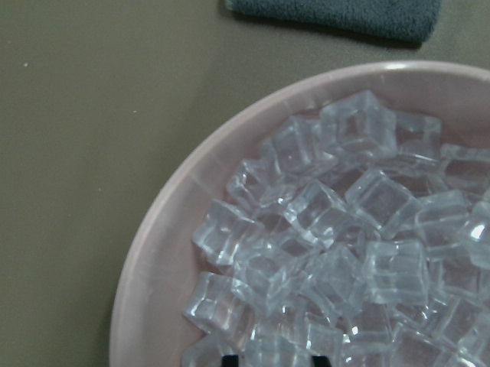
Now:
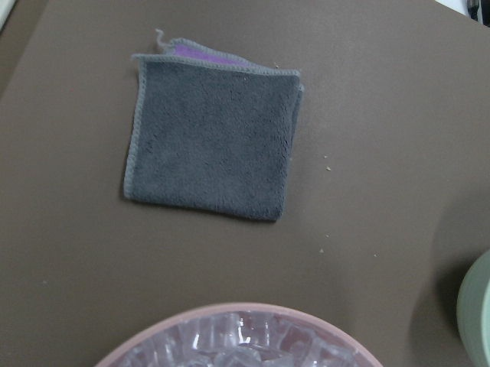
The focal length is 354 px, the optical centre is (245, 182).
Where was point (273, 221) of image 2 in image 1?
[420, 43]
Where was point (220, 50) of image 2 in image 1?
out of view
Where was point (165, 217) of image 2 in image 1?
[275, 37]
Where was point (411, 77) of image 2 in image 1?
out of view
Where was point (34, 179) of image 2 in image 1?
out of view
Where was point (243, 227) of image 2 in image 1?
[376, 53]
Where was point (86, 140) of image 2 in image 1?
out of view
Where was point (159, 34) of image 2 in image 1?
out of view
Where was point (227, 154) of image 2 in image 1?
out of view
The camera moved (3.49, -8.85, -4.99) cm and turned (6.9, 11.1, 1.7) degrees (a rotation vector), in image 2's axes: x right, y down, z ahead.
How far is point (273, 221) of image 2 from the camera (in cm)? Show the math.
In image 1: (420, 43)
Lens distortion: small
Corrected for the turn = (420, 43) rotated by (-6.9, -11.1, -1.7) degrees = (333, 94)
Parallax in y = 94 - 221 = -127 px
Pixels from centre = 94 - 182 = -88 px
Depth = (focal length * move down - pixels from centre * move ahead) / parallax = (354 * (-8.85) - (-88) * (-4.99)) / (-127) = (-3132.9 - 439.12) / (-127) = -3572.02 / (-127) = 28.1 cm
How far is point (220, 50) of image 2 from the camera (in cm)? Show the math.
In image 1: out of view, so can't triangulate
Estimated depth: about 29.3 cm
